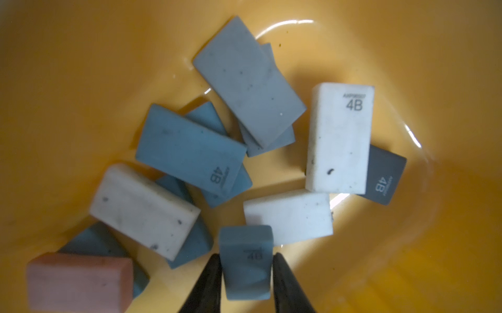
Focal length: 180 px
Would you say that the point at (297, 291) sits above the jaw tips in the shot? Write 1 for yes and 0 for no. 0
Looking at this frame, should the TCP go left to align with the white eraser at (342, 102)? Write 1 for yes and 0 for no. 0
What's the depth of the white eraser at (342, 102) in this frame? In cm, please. 7.8
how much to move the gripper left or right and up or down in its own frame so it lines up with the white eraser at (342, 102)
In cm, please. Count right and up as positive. (4.1, 7.5)
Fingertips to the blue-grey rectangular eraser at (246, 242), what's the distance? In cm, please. 2.4
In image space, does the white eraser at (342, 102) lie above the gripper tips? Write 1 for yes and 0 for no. 1
